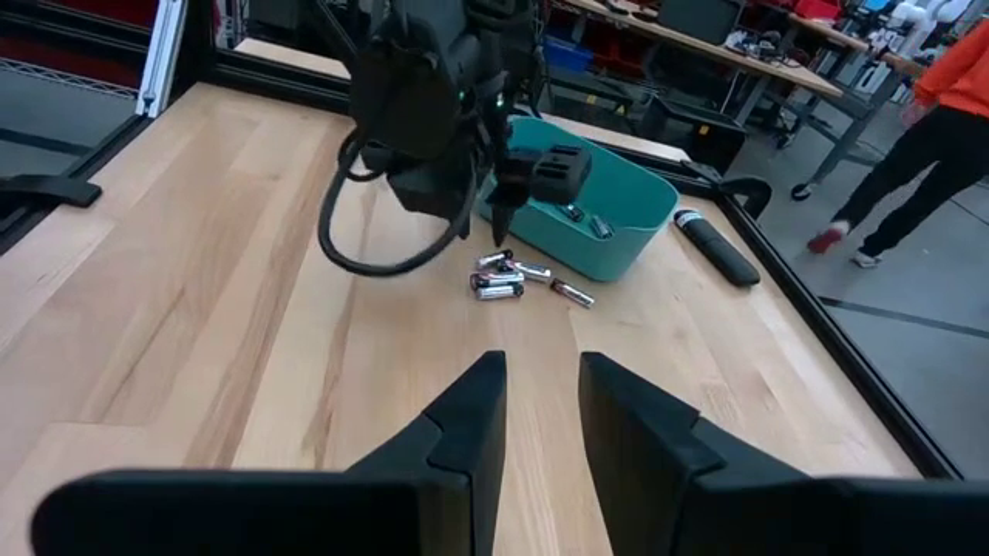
So is the dark coppery battery at x=561, y=286 left of the fingers, or right of them?
=> right
Determine the axial distance between the fingertips and the dark coppery battery at x=561, y=286. Answer in cm.
=> 34.5 cm
